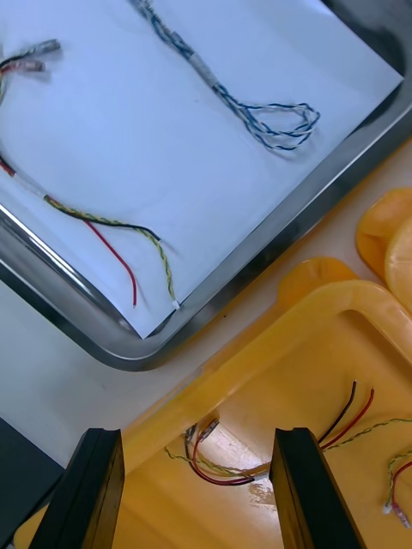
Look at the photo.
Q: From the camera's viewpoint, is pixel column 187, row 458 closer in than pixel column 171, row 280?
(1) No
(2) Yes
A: 1
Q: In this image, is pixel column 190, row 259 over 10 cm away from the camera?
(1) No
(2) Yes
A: 2
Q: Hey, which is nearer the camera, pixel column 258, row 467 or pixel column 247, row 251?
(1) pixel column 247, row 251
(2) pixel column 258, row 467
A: 1
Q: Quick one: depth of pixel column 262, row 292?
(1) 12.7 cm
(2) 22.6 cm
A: 2
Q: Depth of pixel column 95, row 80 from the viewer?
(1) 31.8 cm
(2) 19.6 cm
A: 2
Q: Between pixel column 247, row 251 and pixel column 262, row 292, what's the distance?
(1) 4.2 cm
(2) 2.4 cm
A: 1
